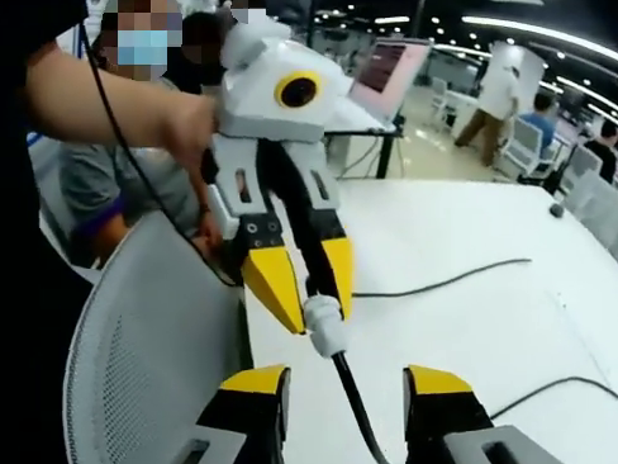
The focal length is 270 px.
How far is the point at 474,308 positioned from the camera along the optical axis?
14.78 inches

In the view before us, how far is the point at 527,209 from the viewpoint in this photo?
675mm

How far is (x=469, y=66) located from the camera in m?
4.001

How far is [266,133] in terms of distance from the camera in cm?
17.5

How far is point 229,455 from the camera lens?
0.153 ft

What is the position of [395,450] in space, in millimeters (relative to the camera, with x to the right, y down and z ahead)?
(90, 246, 215)

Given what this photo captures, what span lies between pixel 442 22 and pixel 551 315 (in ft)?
20.836

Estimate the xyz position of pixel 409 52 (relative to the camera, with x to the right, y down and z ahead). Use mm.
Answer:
(235, -446, 519)

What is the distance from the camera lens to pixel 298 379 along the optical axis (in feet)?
0.948

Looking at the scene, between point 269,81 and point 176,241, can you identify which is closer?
point 269,81

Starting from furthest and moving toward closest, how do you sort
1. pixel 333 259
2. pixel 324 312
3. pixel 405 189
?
pixel 405 189 → pixel 333 259 → pixel 324 312

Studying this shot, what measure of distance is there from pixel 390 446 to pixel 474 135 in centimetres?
388.8

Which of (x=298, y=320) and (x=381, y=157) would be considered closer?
(x=298, y=320)

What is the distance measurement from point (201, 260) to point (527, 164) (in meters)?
2.941

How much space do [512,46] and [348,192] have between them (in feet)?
18.220

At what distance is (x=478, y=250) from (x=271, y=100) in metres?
0.531

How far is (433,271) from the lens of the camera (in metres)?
0.441

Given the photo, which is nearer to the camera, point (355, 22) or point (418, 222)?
point (418, 222)

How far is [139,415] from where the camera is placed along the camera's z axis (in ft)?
0.534

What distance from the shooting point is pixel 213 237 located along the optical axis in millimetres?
776

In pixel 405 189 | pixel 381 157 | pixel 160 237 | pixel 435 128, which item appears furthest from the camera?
pixel 435 128

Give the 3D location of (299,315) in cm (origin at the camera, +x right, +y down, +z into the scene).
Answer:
(-0.6, 4.4, 13.8)

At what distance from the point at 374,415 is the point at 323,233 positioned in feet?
0.778
